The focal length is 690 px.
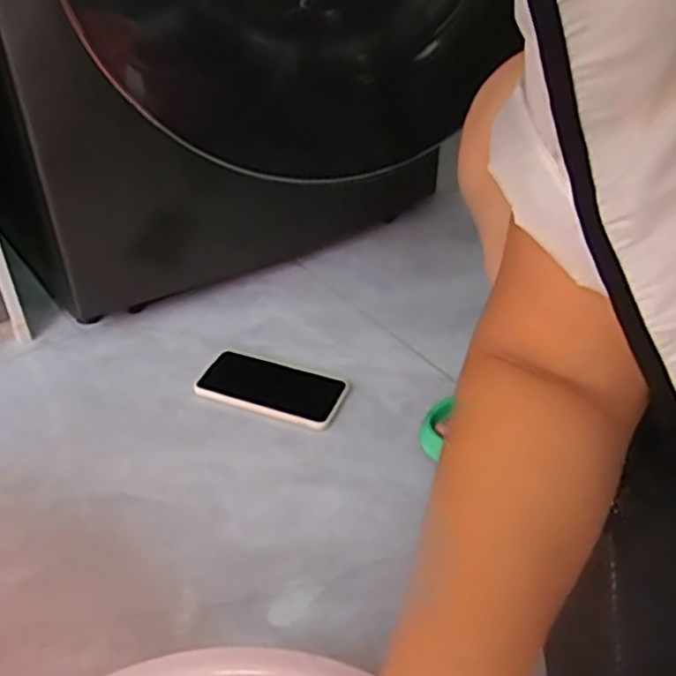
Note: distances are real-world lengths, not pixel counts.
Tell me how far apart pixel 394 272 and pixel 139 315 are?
0.359m

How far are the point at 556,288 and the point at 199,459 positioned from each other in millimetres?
472

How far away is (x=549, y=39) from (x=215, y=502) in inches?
21.84

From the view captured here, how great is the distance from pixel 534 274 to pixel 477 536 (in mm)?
131

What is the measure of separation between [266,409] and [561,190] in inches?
20.06

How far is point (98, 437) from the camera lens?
0.731 meters

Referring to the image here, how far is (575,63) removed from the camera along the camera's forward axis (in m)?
0.212

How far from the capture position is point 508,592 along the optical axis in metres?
0.291

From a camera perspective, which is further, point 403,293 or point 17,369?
point 403,293

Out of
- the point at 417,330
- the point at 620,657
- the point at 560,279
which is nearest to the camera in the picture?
the point at 560,279

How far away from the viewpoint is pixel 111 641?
557 mm

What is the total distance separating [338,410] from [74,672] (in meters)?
0.349

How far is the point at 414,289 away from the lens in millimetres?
953

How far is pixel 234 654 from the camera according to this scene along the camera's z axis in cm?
39.5

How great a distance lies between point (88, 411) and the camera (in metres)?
0.759

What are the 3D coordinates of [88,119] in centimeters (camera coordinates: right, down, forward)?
(-31.8, -27.9, 87.9)

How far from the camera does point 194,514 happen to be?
2.167ft

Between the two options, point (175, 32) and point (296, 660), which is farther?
point (175, 32)

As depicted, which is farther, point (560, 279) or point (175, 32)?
point (175, 32)

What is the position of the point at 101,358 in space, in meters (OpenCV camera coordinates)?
(-0.287, 0.025, 0.836)

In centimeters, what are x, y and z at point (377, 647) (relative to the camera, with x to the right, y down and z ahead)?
(3.1, 24.4, 54.4)

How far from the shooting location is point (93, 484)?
2.240ft

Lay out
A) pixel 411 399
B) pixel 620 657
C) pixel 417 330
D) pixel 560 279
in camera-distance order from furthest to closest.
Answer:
1. pixel 417 330
2. pixel 411 399
3. pixel 620 657
4. pixel 560 279
